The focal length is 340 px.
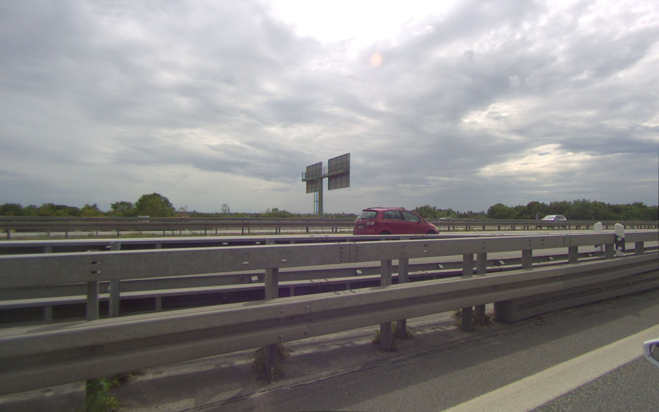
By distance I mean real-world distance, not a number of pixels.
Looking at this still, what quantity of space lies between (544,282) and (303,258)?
3535 mm

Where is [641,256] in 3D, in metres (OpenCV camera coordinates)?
(6.11, 0.92, 6.67)

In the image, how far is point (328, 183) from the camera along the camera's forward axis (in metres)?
48.4

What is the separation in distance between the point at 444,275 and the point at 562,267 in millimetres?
1731

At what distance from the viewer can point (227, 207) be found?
4415 centimetres

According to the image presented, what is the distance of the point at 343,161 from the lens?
147ft

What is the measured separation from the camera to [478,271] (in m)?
4.55

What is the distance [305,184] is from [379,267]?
52.3m

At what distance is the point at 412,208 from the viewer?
229 feet

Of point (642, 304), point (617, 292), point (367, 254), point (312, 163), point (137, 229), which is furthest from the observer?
point (312, 163)

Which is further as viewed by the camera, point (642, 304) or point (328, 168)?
point (328, 168)

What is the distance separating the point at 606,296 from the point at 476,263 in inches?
135

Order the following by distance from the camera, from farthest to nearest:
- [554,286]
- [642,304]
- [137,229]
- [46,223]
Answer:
[137,229]
[46,223]
[642,304]
[554,286]

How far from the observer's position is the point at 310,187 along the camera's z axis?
53986mm

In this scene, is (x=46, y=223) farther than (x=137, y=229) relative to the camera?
No

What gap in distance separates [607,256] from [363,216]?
8.64 meters

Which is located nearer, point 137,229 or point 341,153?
point 137,229

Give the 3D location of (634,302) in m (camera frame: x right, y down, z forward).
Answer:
(5.06, 1.52, 5.66)

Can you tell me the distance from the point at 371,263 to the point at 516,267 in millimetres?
2194

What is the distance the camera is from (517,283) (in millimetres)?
4359

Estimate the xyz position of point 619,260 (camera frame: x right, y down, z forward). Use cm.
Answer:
(504, 88, 593)

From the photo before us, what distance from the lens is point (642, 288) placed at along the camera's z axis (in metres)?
6.81

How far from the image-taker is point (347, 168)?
4386cm
